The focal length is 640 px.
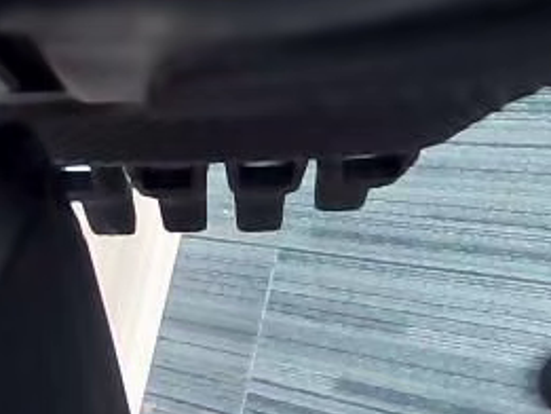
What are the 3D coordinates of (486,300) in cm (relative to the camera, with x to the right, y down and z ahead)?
(19.1, 8.8, 61.0)

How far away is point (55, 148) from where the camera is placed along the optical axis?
75mm

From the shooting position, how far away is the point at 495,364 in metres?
0.591

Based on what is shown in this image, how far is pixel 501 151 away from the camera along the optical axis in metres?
0.646

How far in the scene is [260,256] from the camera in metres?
0.694

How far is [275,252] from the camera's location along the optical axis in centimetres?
69.0

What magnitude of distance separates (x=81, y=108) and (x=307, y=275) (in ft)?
2.012

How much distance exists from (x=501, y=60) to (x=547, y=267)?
1.936ft

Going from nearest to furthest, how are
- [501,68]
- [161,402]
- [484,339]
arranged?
[501,68] → [484,339] → [161,402]

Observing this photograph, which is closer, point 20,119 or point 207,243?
point 20,119

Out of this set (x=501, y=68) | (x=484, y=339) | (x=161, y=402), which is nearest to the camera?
(x=501, y=68)

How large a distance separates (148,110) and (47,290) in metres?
0.021

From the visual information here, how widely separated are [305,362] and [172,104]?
60.6 centimetres

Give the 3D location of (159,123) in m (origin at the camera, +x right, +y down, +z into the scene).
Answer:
(-0.013, -0.009, 0.072)

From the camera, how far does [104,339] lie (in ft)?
0.230

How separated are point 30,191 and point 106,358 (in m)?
0.021

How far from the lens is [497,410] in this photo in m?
0.579

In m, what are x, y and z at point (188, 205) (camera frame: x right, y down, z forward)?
(-0.016, 0.000, 0.122)

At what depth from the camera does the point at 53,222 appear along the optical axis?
6.1 cm

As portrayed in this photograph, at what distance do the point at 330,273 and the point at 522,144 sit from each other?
20.9cm

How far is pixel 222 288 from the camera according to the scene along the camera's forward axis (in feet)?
2.287

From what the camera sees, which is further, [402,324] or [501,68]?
[402,324]

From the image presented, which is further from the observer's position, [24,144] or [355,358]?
[355,358]
